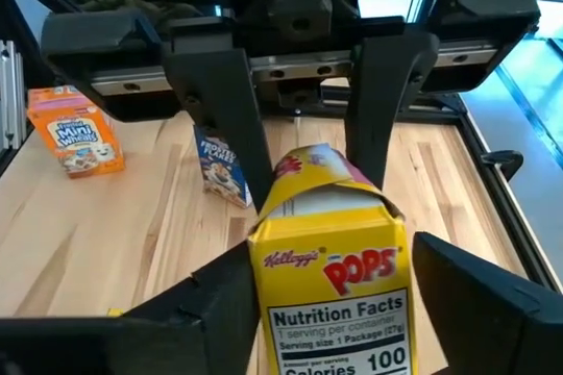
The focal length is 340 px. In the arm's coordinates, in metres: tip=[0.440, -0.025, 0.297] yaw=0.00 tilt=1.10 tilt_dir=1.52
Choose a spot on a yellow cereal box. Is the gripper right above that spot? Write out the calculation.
Yellow cereal box: pixel (331, 256)
Where the gripper would land: (345, 245)
Offset right in the picture ≈ -0.008 m
Offset up in the picture ≈ -0.016 m
Picture right, in the arm's axes = (cos(yaw), sin(yaw)) = (cos(0.00), sin(0.00)) = (1.000, 0.000)
Picture up, in the arm's axes = (-sin(yaw), cos(yaw)) = (0.000, 1.000)
Move = offset right × picture right + offset up × picture up = -0.008 × (1.000, 0.000) + (-0.016) × (0.000, 1.000) = (-0.008, -0.016) m
New position = tip + move = (0.440, -0.025) + (-0.008, -0.016) = (0.432, -0.041) m
Length of the move = √((-0.008)² + (-0.016)²) = 0.018 m
Lined up (within 0.02 m)? 0.018 < 0.02, so yes
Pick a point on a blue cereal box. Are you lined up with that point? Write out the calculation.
Blue cereal box: pixel (219, 165)
Where the gripper would land: (345, 245)
Offset right in the picture ≈ -0.107 m
Offset up in the picture ≈ 0.251 m
Picture right, in the arm's axes = (cos(yaw), sin(yaw)) = (cos(0.00), sin(0.00)) = (1.000, 0.000)
Picture up, in the arm's axes = (-sin(yaw), cos(yaw)) = (0.000, 1.000)
Move = offset right × picture right + offset up × picture up = -0.107 × (1.000, 0.000) + 0.251 × (0.000, 1.000) = (-0.107, 0.251) m
New position = tip + move = (0.440, -0.025) + (-0.107, 0.251) = (0.333, 0.226) m
Length of the move = √((-0.107)² + 0.251²) = 0.273 m
Lined up (within 0.02 m)? 0.273 ≥ 0.02, so no
